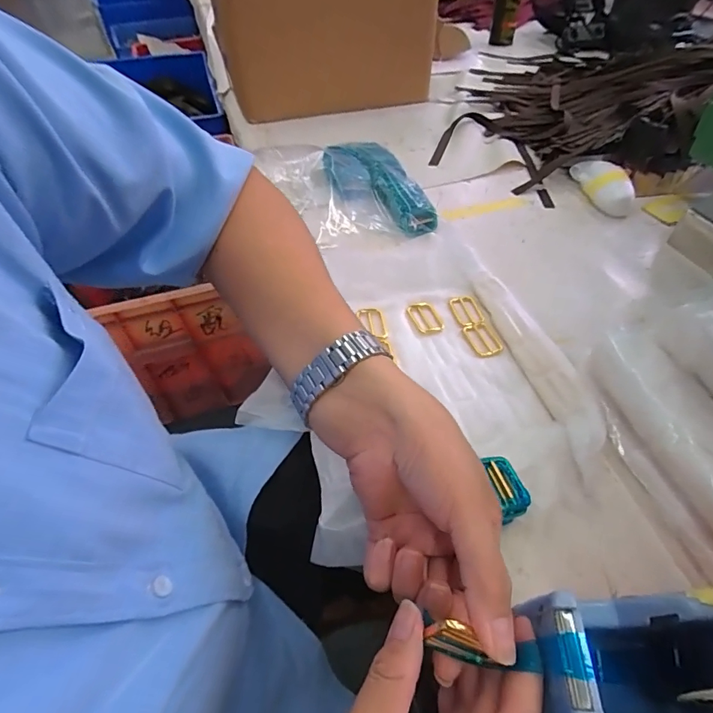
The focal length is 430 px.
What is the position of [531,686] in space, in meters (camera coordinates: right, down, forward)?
(0.082, 0.154, 0.191)

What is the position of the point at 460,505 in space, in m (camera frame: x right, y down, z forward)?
(0.054, 0.077, 0.217)

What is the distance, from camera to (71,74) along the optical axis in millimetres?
237

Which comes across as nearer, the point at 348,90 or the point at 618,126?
the point at 618,126

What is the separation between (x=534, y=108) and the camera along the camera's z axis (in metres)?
0.851

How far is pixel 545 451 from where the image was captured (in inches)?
13.84

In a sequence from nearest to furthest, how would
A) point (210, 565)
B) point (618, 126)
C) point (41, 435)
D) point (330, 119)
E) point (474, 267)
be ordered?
point (41, 435) < point (210, 565) < point (474, 267) < point (618, 126) < point (330, 119)

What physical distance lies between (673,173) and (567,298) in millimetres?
299

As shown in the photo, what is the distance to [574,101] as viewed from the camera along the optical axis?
2.767 ft

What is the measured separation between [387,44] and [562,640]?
101.6cm

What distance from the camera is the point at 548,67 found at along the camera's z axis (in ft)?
3.303

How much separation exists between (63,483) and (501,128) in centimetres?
86.5

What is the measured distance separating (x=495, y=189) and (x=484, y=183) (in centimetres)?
2.4

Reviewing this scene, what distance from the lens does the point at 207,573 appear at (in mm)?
261

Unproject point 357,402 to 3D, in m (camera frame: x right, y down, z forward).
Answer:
(0.002, 0.027, 0.245)

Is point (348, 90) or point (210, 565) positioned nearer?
point (210, 565)

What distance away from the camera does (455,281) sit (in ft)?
1.629

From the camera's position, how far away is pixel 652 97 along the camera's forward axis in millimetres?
726

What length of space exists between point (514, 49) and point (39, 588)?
4.639ft

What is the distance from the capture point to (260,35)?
0.888 m

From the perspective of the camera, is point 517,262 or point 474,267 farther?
point 517,262

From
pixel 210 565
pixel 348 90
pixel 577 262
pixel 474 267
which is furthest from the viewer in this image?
pixel 348 90

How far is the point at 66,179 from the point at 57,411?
0.387ft
